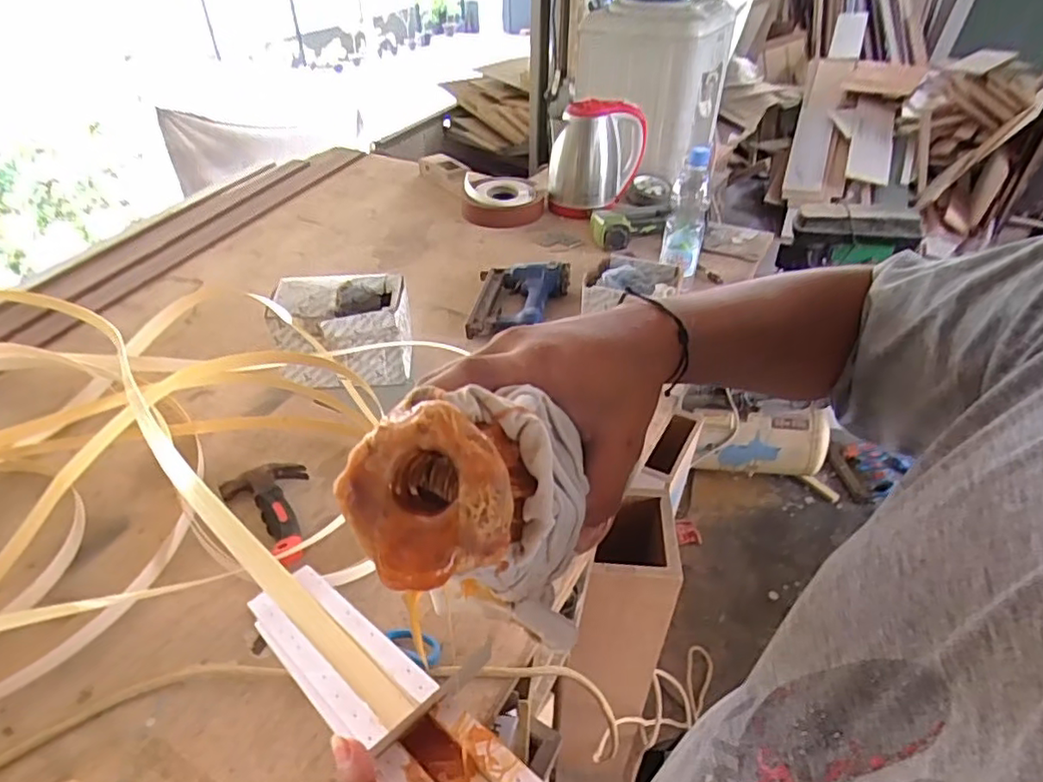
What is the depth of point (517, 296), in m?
1.03
